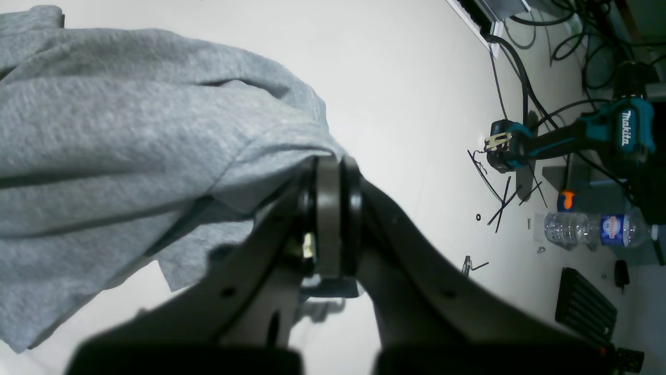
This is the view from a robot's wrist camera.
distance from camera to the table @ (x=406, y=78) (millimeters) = 369
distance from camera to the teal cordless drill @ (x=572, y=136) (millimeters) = 390
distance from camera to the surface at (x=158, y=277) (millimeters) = 196
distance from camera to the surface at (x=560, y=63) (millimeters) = 650
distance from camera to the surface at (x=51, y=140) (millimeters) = 128
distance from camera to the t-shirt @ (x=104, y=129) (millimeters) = 130
